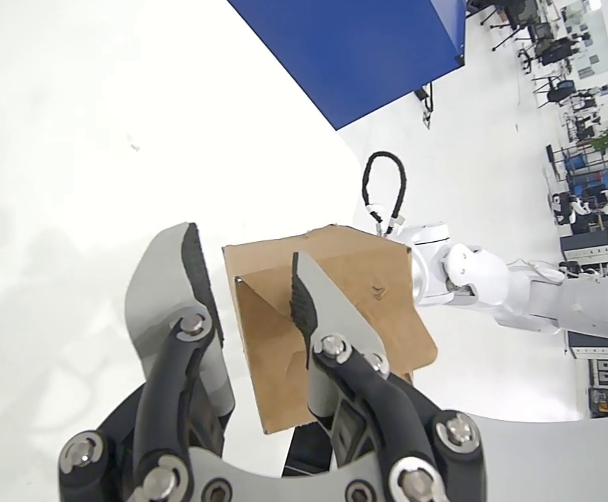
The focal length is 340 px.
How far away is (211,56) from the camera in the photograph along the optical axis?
1.501 feet

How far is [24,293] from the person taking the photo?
0.892 feet

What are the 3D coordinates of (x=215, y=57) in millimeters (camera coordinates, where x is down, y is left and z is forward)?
(-268, 123, 463)

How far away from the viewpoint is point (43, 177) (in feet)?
0.970

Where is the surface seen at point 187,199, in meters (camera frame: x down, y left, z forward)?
(-0.063, 0.140, 0.402)

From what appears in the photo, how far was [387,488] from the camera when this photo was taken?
0.060 metres

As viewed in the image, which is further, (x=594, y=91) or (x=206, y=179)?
(x=594, y=91)

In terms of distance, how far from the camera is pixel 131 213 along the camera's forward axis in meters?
0.350

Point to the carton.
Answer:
(387, 307)

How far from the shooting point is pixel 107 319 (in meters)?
0.317

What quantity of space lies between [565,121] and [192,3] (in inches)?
315.26

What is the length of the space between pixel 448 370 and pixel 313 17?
2.462 m

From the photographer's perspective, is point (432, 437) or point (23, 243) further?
point (23, 243)

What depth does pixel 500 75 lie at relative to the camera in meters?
5.090

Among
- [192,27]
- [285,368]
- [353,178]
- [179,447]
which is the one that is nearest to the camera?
[179,447]

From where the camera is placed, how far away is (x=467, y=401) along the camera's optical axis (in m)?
2.691

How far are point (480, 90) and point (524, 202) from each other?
1788 mm

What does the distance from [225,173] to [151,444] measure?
41.7 centimetres
